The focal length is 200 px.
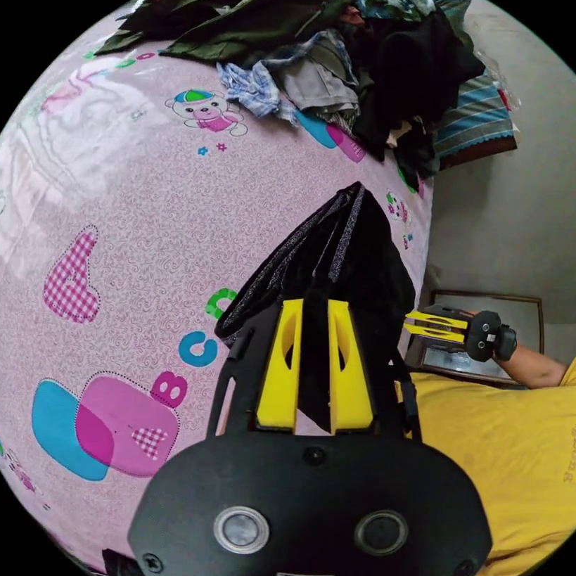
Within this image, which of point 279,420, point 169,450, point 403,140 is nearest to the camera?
point 279,420

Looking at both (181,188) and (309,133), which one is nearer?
(181,188)

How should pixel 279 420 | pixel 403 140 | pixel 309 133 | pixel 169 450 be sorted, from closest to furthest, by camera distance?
pixel 279 420 → pixel 169 450 → pixel 309 133 → pixel 403 140

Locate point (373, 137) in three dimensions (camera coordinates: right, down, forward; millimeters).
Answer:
(192, -367, 370)

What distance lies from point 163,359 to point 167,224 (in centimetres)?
13.7

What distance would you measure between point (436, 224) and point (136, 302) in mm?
2330

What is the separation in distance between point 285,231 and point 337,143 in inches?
10.45

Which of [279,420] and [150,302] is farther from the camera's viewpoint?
[150,302]

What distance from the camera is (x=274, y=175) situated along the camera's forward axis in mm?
259

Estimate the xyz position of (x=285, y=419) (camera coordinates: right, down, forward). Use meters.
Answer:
(-0.002, 0.044, 0.058)

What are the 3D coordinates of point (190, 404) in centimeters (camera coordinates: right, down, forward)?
(-11.0, 12.2, 17.9)

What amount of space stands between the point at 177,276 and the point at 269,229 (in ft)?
0.405

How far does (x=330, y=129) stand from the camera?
343mm

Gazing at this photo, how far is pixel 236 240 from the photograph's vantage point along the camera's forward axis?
0.224 m

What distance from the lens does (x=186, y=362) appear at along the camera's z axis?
0.182m

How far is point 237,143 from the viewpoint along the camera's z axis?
0.759 ft

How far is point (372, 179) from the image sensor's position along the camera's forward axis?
401 millimetres

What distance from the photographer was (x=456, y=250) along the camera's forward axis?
5.493 ft

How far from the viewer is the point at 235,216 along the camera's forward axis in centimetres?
22.6

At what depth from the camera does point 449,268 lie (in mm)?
1909

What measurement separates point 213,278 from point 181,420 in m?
0.160

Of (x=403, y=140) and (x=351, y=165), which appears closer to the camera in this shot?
(x=351, y=165)

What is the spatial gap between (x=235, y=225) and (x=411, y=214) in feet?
1.713
